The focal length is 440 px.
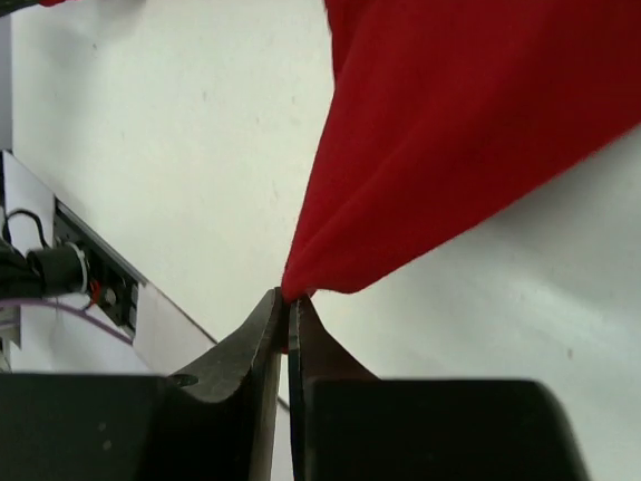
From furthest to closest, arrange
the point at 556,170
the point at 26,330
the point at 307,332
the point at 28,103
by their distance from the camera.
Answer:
the point at 26,330 > the point at 28,103 > the point at 556,170 > the point at 307,332

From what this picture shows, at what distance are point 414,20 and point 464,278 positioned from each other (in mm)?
138

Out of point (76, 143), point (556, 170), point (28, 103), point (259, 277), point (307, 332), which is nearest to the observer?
point (307, 332)

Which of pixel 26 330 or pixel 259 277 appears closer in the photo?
pixel 259 277

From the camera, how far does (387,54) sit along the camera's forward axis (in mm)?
232

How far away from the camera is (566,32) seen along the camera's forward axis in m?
0.188

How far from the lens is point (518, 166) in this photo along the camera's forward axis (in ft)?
0.689

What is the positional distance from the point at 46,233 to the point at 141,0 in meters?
0.391

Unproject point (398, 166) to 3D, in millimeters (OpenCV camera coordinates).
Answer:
(38, -36, 214)

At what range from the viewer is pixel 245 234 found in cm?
35.2

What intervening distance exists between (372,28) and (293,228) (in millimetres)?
140

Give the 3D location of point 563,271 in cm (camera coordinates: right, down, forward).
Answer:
(11.6, 1.5, 21.0)

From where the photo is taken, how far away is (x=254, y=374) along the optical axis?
3.11 inches

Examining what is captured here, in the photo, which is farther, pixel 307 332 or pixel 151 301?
pixel 151 301

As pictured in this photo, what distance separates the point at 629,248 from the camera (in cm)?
19.2

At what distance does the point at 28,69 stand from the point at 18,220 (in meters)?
0.247

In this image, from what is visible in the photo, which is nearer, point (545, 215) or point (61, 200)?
point (545, 215)

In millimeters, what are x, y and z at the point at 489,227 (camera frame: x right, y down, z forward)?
(88, -7, 229)

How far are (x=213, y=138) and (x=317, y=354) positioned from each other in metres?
0.304

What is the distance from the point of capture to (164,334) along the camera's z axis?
0.449 meters

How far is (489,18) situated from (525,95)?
0.132 ft

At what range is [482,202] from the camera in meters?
0.219

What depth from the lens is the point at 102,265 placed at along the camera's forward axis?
0.512 metres
